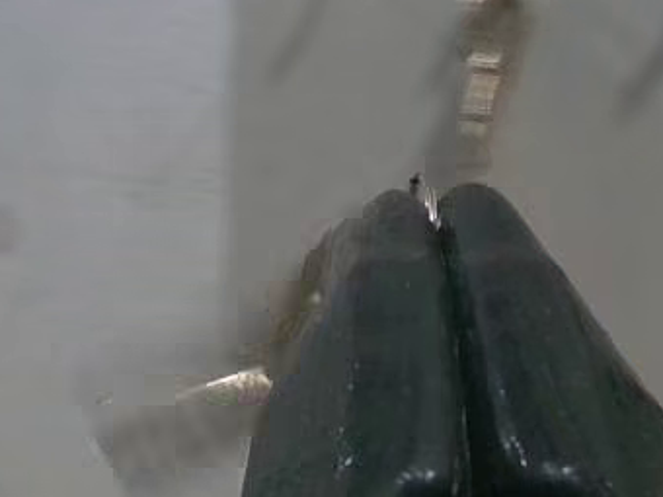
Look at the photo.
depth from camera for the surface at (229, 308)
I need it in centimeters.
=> Around 32.4 cm.
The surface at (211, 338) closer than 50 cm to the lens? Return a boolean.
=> true
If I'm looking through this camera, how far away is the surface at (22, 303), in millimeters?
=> Depth: 394 mm.
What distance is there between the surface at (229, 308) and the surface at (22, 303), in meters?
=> Approximately 0.130 m.
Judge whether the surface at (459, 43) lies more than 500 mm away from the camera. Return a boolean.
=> false
